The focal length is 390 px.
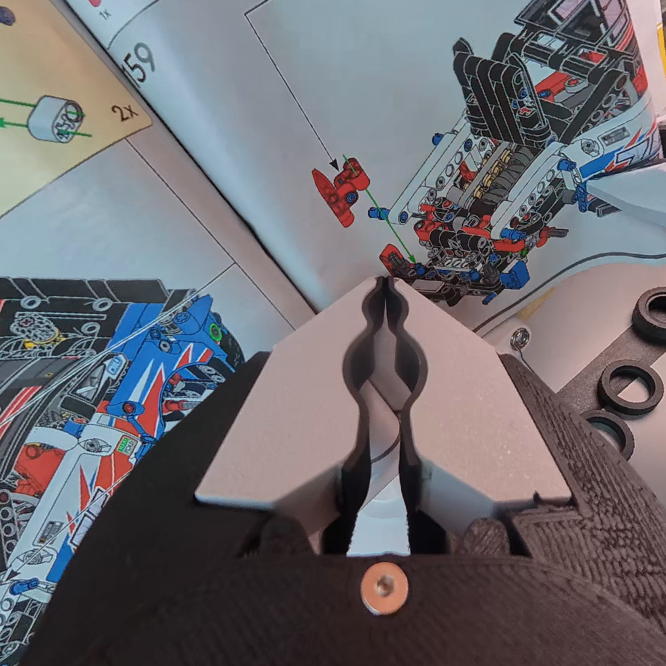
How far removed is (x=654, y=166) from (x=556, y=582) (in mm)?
138

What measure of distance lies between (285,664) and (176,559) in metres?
0.023

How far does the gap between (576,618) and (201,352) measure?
0.116 meters

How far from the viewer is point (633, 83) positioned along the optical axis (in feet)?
0.377

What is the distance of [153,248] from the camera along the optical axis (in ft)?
0.384

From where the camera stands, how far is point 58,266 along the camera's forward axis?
0.377ft

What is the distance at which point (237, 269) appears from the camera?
0.126 m

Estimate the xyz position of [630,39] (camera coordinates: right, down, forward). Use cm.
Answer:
(9.5, -9.4, 11.0)

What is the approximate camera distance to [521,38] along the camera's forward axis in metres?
0.113

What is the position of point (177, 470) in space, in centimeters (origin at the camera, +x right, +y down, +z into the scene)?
(-2.6, 2.4, 7.4)

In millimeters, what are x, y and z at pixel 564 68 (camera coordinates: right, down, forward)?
(76, -87, 116)

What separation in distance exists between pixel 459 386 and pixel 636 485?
36 mm

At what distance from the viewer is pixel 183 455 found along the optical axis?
0.077 metres

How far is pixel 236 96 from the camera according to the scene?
4.38 inches

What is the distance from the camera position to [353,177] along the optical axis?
0.428ft

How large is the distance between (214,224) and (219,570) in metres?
0.094

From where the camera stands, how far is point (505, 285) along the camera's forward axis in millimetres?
162
